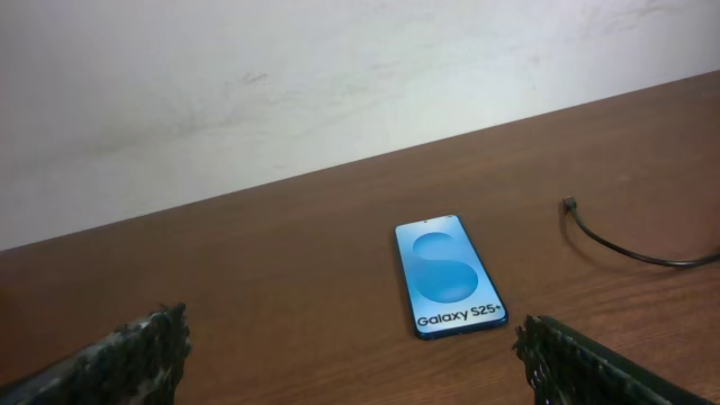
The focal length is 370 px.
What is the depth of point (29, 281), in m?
0.50
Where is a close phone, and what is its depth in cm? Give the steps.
Location: (456, 303)
Edges: (406, 284), (484, 268)
Span in the image = sqrt((484 - 406)^2 + (284 - 268)^2) = 80 px
Actual span: about 7.3 cm
Depth = focal length * actual span / span in the image = 370 * 7.3 / 80 = 33.8 cm
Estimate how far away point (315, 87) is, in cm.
56.8
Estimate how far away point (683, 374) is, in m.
0.23
